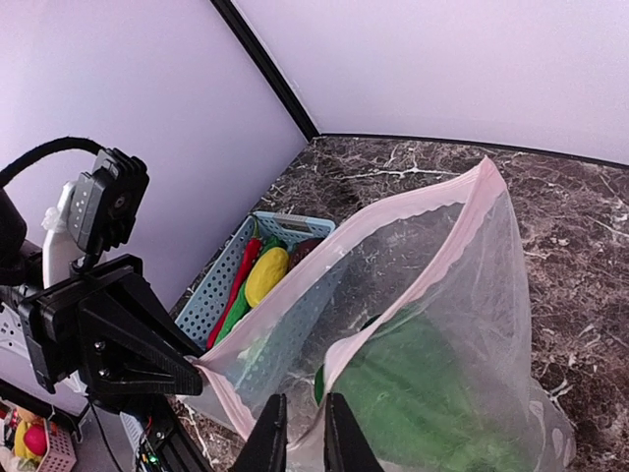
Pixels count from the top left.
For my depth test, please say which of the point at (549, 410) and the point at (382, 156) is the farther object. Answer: point at (382, 156)
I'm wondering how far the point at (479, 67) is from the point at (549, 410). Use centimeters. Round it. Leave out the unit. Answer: 50
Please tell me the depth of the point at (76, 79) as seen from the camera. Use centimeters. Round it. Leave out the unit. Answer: 52
